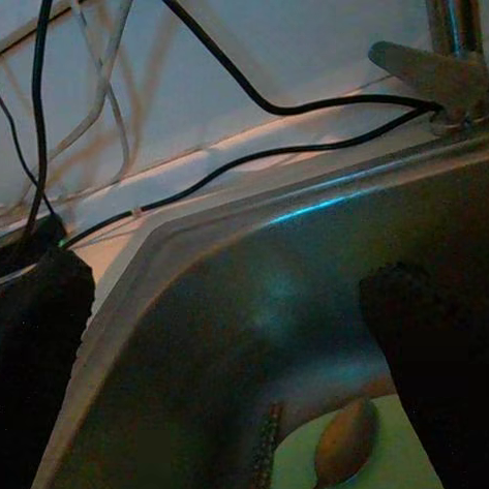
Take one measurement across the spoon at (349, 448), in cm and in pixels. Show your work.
Physical size ≈ 3.7 cm
Opposite edges: (320, 434), (368, 458)
Apparent size = √((368 - 320)² + (458 - 434)²) = 54 px
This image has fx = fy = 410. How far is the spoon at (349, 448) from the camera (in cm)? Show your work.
Depth = focal length · physical size / apparent size = 410 · 3.7 / 54 = 28.1 cm
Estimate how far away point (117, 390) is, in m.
0.244
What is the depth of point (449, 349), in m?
0.070
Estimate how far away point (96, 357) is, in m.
0.256
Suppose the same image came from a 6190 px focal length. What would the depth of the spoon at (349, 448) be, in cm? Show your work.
Depth = focal length · physical size / apparent size = 6190 · 3.7 / 54 = 424.1 cm
